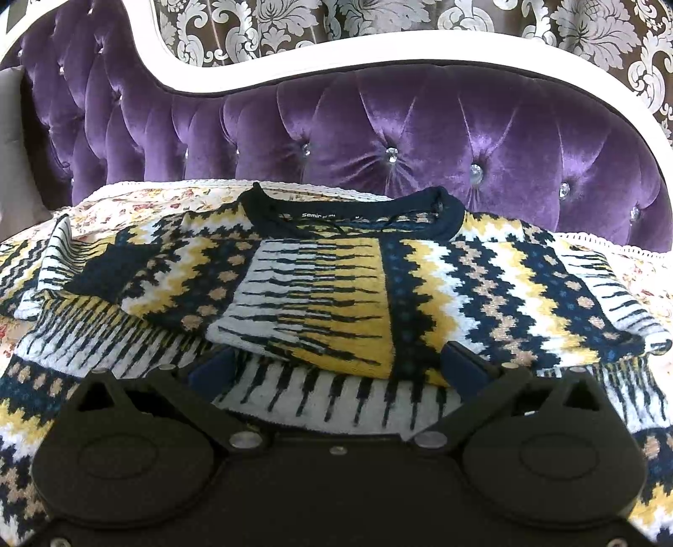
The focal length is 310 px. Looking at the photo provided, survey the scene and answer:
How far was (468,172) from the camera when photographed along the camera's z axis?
0.894ft

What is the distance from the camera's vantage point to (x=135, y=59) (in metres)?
0.35

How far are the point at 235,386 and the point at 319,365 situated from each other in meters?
0.04

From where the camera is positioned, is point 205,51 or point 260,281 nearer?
point 260,281

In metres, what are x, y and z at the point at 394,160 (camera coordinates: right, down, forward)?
(0.054, -0.115, 0.292)

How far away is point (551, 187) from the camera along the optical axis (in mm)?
246

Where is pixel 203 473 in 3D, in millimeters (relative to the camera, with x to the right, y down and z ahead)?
(-24, 35, 44)

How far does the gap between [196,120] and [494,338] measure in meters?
0.43

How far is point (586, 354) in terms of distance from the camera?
4.64 inches

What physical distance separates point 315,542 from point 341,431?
8.2 cm

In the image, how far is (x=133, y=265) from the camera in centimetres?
19.1

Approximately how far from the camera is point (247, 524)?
3.5 centimetres

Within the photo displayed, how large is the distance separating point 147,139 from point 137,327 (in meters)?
0.38

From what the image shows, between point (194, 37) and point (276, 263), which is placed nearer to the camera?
point (276, 263)

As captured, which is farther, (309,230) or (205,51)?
(205,51)

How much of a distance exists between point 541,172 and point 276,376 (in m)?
0.29

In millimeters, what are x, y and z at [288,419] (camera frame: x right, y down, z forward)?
(-21, 57, 115)

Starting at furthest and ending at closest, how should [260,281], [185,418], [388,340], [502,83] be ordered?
[502,83]
[260,281]
[388,340]
[185,418]

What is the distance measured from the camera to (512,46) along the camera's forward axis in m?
0.22

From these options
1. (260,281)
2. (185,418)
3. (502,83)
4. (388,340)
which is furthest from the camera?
(502,83)

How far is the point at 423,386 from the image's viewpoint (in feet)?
0.42

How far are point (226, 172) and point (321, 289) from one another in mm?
276

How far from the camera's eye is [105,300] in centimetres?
16.3
